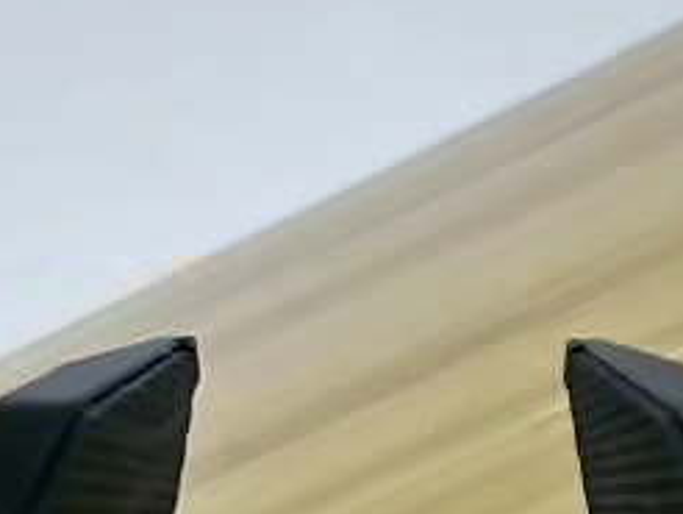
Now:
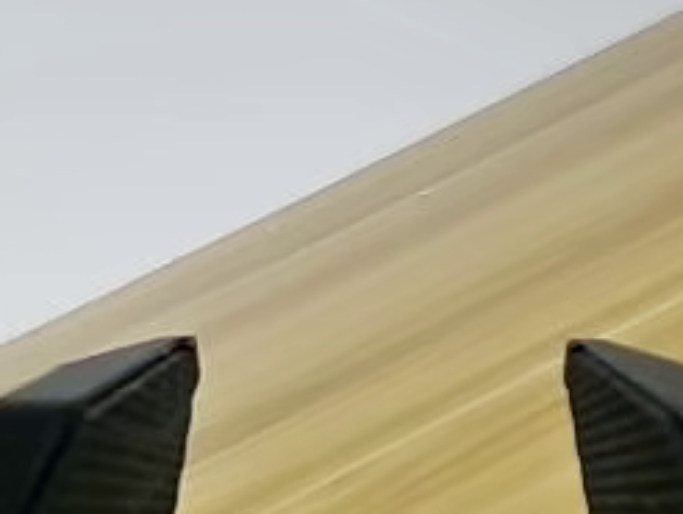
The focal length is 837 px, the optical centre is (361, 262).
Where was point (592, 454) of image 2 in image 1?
on the gripper
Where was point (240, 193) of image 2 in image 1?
[439, 100]
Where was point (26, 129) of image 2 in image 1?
[232, 32]
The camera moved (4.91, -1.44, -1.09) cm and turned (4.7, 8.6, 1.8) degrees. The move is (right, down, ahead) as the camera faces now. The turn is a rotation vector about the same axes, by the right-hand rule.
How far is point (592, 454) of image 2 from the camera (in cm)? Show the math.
Same point in image 1: it moves with the camera, so can't triangulate
Depth by eye: about 9.3 cm
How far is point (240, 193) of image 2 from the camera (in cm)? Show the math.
Same point in image 1: (439, 100)
Lens distortion: small
With the camera's turn undone = (439, 100) rotated by (-4.7, -8.6, -1.8) degrees = (309, 170)
Shift in x = 309 - 240 = 69 px
Pixels from centre = 309 - 361 = -52 px
Depth = (focal length * move right - pixels from centre * move ahead) / shift = (837 * 4.91 - (-52) * (-1.09)) / 69 = (4109.67 - 56.68) / 69 = 4052.99 / 69 = 58.7 cm
